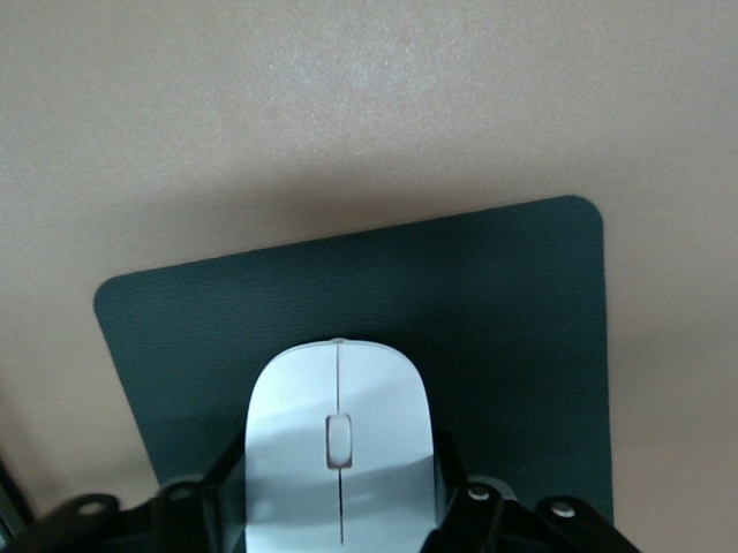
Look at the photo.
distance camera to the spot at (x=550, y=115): 12.8 centimeters
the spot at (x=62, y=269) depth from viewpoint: 13.8 centimeters
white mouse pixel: (x=337, y=416)
